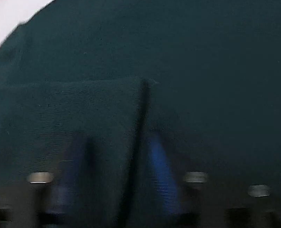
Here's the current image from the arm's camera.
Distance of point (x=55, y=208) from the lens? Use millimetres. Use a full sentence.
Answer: Seen from the camera, point (x=55, y=208) lies at a depth of 67 mm.
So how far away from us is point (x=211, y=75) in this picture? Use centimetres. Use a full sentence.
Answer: Point (x=211, y=75) appears at a camera distance of 13.4 cm.
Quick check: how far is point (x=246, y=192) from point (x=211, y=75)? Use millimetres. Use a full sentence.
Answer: The 3D distance between point (x=246, y=192) and point (x=211, y=75) comes to 82 mm.
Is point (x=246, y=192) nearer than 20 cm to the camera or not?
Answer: yes
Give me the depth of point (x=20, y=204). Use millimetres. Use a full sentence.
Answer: Measured from the camera, point (x=20, y=204) is 64 mm away.
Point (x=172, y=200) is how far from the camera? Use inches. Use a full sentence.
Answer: Along the camera's viewing axis, point (x=172, y=200) is 2.9 in out.
